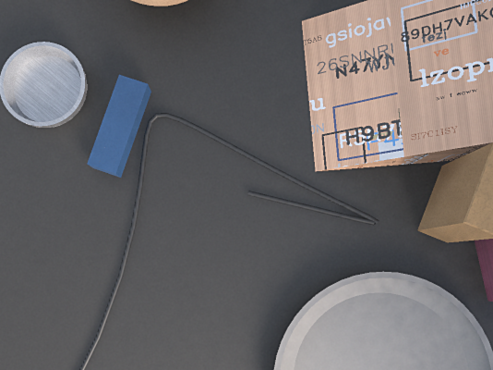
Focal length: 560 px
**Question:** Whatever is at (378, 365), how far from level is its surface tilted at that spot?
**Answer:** Around 0 deg

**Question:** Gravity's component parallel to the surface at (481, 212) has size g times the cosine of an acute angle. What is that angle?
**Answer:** Around 90 deg

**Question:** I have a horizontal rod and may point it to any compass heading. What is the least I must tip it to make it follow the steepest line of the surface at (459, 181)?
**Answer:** Around 90 deg

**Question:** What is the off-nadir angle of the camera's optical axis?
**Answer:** Around 8 deg

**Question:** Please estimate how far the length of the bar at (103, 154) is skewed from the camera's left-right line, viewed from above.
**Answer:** Around 71 deg

